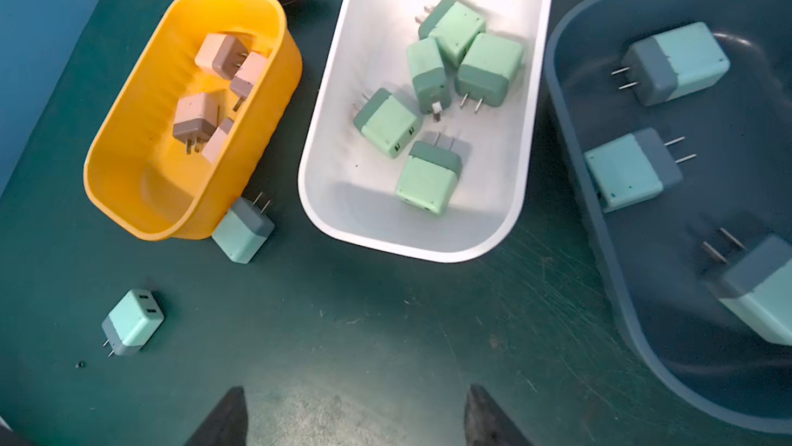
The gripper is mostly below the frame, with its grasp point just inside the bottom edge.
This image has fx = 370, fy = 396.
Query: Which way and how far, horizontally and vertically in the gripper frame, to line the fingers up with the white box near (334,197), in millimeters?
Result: 17 millimeters to the left; 47 millimeters down.
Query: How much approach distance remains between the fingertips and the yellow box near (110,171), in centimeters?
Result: 30.8 centimeters.
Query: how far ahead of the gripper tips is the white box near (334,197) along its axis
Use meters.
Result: 0.231 meters.
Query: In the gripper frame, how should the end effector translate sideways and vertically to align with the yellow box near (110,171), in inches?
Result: 10.4 inches to the left; 2.1 inches down.
